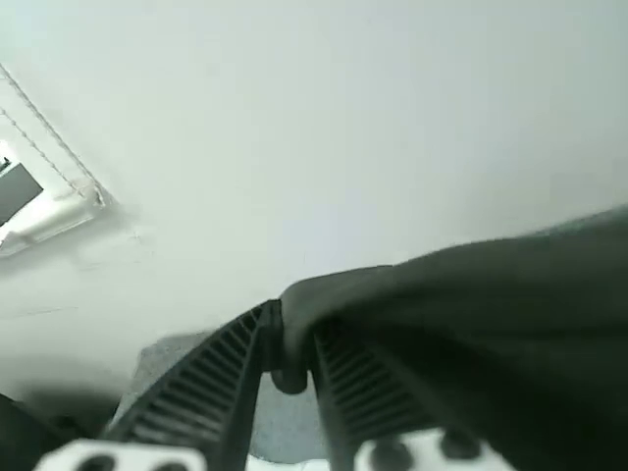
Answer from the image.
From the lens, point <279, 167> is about fifty centimetres away.
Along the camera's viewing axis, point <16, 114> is forty-six centimetres out.
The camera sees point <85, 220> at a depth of fifty-three centimetres.
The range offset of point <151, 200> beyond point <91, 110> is seven centimetres.
